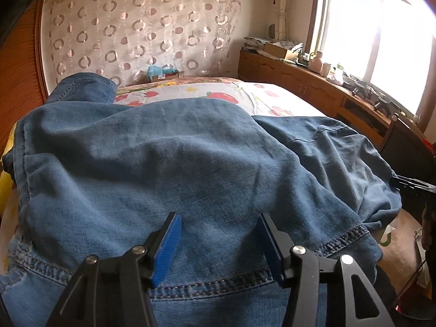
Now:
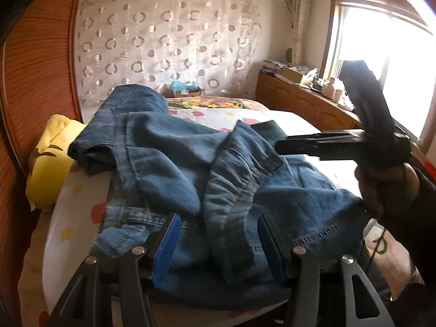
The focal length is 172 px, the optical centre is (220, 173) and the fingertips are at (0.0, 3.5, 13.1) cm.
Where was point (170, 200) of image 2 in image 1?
[44, 236]
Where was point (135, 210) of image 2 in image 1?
[20, 248]
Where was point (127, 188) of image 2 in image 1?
[21, 215]
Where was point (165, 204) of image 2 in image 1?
[40, 242]
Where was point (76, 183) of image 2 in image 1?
[13, 203]
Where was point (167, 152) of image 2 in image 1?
[62, 156]
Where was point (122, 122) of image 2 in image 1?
[21, 126]
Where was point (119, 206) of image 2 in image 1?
[16, 239]
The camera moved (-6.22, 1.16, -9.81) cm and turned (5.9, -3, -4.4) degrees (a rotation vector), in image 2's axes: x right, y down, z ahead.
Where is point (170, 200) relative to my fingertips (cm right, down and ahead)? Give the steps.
Match in image 1: (44, 236)
Lens distortion: too large to triangulate
Depth: about 15.4 cm
Right of the camera: about -4.6 cm
Down from the camera: about 2.6 cm
From the fingertips = (right, down, depth) - fingertips = (-4.6, 2.6, 15.4) - (0.0, 3.5, 13.1) = (-4.6, -0.9, 2.3) cm
Is that point where the fingertips would close? no
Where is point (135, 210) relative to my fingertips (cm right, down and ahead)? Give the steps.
Match in image 1: (20, 248)
Lens distortion: too large to triangulate
Depth: about 14.3 cm
Right of the camera: about -7.8 cm
Down from the camera: about 3.5 cm
From the fingertips = (right, down, depth) - fingertips = (-7.8, 3.5, 14.3) - (0.0, 3.5, 13.1) = (-7.8, 0.0, 1.2) cm
Is that point where the fingertips would close? no
